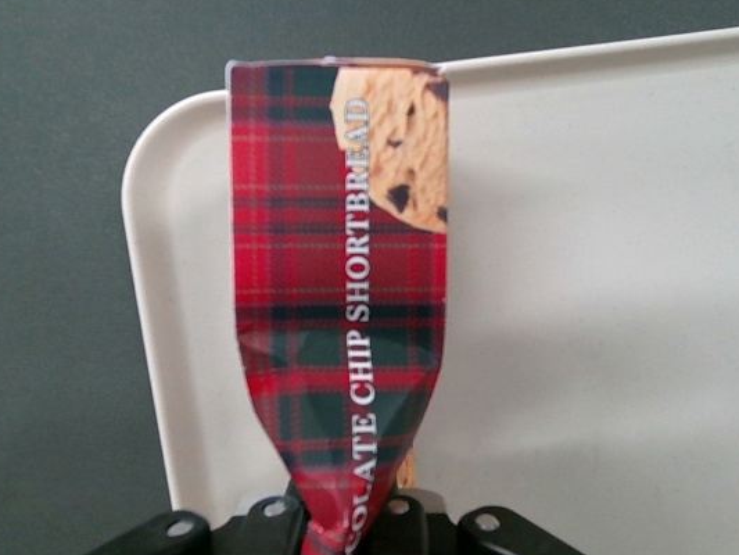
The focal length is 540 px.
**Question:** distance camera pixel (607, 147)
(A) 6.0 cm
(B) 30.2 cm
(C) 17.6 cm
(D) 10.3 cm
**Answer:** (C)

**Question:** How far does pixel (549, 200) lie from the point of view of this shot?
(A) 17.6 cm
(B) 27.4 cm
**Answer:** (A)

**Question:** Pixel (131, 239) from pixel (549, 200), distance?
(A) 13.4 cm
(B) 6.3 cm
**Answer:** (A)

**Question:** Find the distance between pixel (215, 428) and the camera.
(A) 9.4 cm
(B) 17.5 cm
**Answer:** (B)

